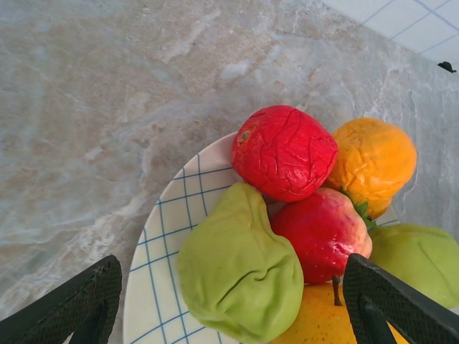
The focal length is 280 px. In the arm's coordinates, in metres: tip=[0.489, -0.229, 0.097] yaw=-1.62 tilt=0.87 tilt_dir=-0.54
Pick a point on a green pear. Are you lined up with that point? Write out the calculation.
Green pear: at (240, 272)
Going straight down, the gripper lands at: (188, 264)
Error right in the image ≈ 0.019 m
Error up in the image ≈ -0.003 m
Image right, in the arm's axes = (cos(yaw), sin(yaw)) = (cos(-1.62), sin(-1.62)) = (-0.049, -0.999)
Image up, in the arm's axes = (-sin(yaw), cos(yaw)) = (0.999, -0.049)
Move = error right * image right + error up * image up = 0.019 * (-0.049, -0.999) + (-0.003) * (0.999, -0.049) = (-0.004, -0.019) m
Target = tip + move = (0.489, -0.229) + (-0.004, -0.019) = (0.485, -0.248) m
Distance to move = sqrt((-0.004)^2 + (-0.019)^2) = 0.019 m
Lined up (within 0.02 m)? 0.019 < 0.02, so yes
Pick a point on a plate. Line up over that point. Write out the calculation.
Plate: at (154, 287)
Going straight down, the gripper lands at: (188, 264)
Error right in the image ≈ -0.005 m
Error up in the image ≈ -0.013 m
Image right, in the arm's axes = (cos(yaw), sin(yaw)) = (cos(-1.62), sin(-1.62)) = (-0.049, -0.999)
Image up, in the arm's axes = (-sin(yaw), cos(yaw)) = (0.999, -0.049)
Move = error right * image right + error up * image up = -0.005 * (-0.049, -0.999) + (-0.013) * (0.999, -0.049) = (-0.013, 0.006) m
Target = tip + move = (0.489, -0.229) + (-0.013, 0.006) = (0.476, -0.223) m
Distance to move = sqrt((-0.013)^2 + 0.006^2) = 0.014 m
Lined up before moving (within 0.02 m)? 0.014 < 0.02, so yes
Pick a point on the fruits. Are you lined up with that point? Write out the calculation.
Fruits: at (285, 152)
Going straight down, the gripper lands at: (188, 264)
Error right in the image ≈ 0.052 m
Error up in the image ≈ 0.061 m
Image right, in the arm's axes = (cos(yaw), sin(yaw)) = (cos(-1.62), sin(-1.62)) = (-0.049, -0.999)
Image up, in the arm's axes = (-sin(yaw), cos(yaw)) = (0.999, -0.049)
Move = error right * image right + error up * image up = 0.052 * (-0.049, -0.999) + 0.061 * (0.999, -0.049) = (0.058, -0.055) m
Target = tip + move = (0.489, -0.229) + (0.058, -0.055) = (0.547, -0.284) m
Distance to move = sqrt(0.058^2 + (-0.055)^2) = 0.080 m
Lined up (within 0.02 m)? 0.080 >= 0.02, so no
